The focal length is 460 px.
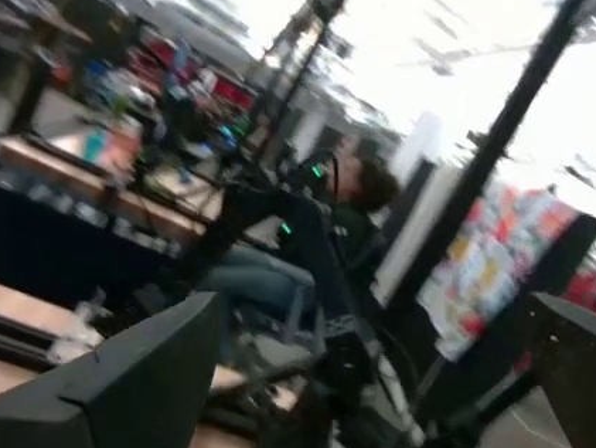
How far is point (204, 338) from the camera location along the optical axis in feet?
0.315

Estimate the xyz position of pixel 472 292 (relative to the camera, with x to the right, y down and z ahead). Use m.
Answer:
(1.202, 0.474, 3.059)

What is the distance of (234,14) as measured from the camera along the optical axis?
4618mm

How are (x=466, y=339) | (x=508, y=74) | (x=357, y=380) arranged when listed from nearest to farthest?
1. (x=357, y=380)
2. (x=466, y=339)
3. (x=508, y=74)

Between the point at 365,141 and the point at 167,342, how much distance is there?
204.12 inches

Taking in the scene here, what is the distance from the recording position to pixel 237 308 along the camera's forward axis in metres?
2.235

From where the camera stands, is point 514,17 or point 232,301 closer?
point 232,301

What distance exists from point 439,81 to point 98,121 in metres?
3.731

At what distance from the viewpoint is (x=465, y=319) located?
297.2 centimetres

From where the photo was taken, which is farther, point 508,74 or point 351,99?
point 351,99

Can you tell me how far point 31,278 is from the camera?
1.656m

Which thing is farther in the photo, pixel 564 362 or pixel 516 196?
pixel 516 196

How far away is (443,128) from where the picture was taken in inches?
190.24

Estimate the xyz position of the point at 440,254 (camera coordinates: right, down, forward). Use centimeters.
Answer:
(22.9, 4.9, 71.6)

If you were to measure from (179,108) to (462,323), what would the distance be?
2189 millimetres

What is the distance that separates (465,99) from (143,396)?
17.475 feet

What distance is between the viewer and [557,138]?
3899 mm

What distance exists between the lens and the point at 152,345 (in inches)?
3.07

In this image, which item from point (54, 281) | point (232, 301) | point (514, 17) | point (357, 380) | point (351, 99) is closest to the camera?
point (357, 380)

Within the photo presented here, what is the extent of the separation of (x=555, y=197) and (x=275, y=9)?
323.2 cm

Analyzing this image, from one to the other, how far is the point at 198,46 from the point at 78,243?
3.611 meters

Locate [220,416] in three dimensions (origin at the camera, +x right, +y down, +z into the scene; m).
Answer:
(-0.125, 0.312, 0.747)

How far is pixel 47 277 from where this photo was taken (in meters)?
1.661
